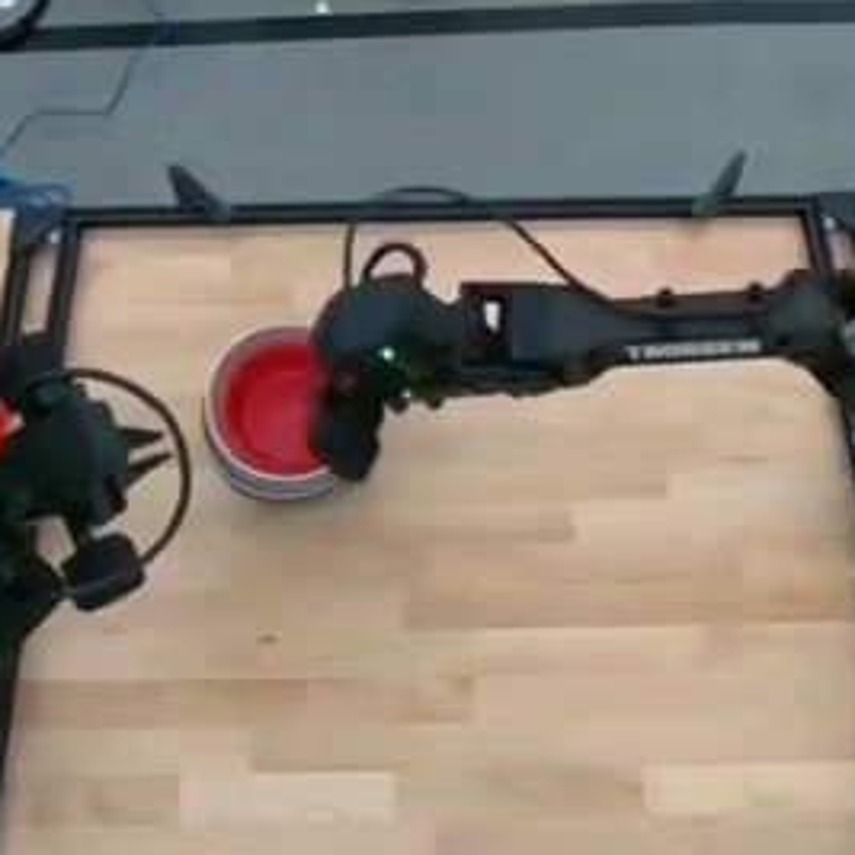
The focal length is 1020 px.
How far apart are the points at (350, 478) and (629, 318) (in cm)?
26.2
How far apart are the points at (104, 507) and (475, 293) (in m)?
0.301
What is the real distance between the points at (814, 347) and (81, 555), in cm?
50.5
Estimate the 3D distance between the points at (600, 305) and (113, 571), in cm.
37.6
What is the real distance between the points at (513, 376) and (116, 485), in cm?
28.0
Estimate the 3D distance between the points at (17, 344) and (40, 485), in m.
0.106
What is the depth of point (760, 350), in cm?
70.8
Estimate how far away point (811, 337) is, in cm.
67.9
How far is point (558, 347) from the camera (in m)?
0.718
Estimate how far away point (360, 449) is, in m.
0.819
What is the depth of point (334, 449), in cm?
80.1
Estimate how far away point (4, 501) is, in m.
0.624
